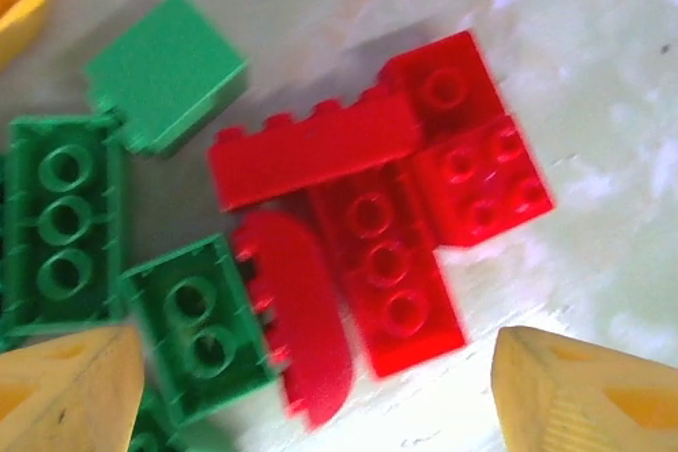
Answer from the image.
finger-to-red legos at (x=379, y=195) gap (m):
0.079
